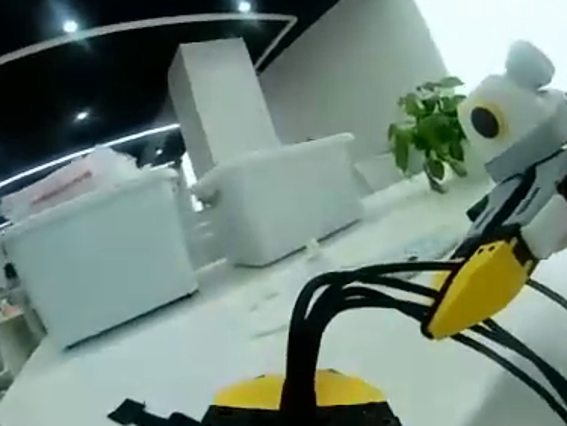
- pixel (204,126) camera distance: 285 cm
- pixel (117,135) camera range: 462 cm
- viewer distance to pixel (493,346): 18 cm
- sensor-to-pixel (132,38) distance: 267 cm
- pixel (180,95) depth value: 314 cm
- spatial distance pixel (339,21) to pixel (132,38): 222 cm
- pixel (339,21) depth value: 302 cm
